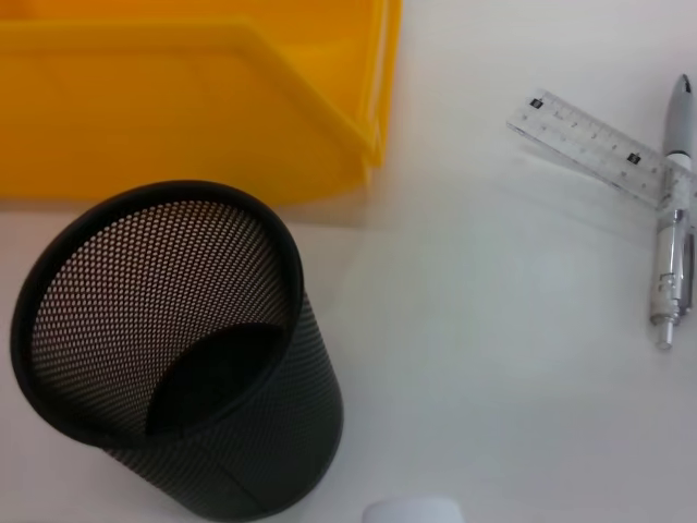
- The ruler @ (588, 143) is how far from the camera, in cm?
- It's about 30.5 cm away.
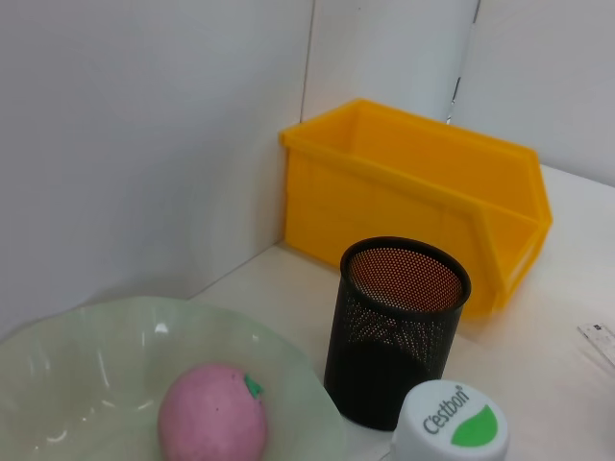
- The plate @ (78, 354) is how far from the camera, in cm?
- It's about 36.8 cm away.
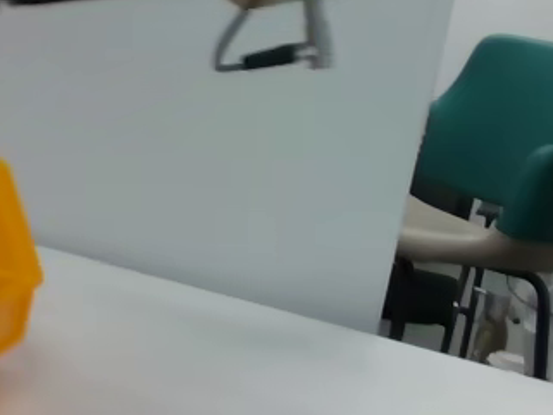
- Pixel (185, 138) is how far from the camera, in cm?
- It's about 87.9 cm away.
